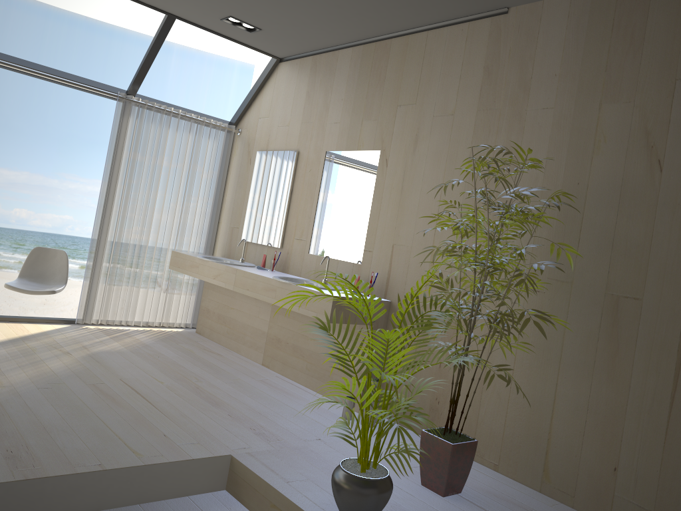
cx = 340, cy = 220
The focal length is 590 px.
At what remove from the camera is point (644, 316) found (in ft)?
9.31

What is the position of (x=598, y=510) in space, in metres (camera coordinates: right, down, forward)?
(1.25, 1.41, 2.86)

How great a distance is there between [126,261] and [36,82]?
35.2ft

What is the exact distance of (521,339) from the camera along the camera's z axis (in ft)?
10.8

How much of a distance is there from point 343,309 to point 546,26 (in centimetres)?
213

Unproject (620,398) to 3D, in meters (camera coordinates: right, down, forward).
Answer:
(1.36, 0.87, 2.86)

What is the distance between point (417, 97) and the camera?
4198 millimetres

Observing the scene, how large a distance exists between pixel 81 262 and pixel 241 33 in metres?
11.4

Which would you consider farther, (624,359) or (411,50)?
(411,50)

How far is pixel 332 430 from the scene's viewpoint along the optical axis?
353 cm

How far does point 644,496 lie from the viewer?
2.72m

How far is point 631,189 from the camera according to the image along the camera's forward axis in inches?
117

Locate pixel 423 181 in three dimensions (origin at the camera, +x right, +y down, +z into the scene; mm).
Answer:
(568, -262, 4038)

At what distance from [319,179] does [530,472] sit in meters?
2.72

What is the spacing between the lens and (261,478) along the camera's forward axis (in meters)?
2.68

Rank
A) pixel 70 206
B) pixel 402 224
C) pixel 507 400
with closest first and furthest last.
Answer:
pixel 507 400 → pixel 402 224 → pixel 70 206

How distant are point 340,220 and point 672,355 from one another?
2.53 m

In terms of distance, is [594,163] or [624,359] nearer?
[624,359]

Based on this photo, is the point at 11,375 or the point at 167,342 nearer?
the point at 11,375

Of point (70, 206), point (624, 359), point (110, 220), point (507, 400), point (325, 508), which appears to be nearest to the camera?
point (325, 508)

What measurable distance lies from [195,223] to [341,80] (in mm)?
2086

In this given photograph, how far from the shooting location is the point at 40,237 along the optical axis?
14186 millimetres

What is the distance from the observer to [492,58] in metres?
3.76
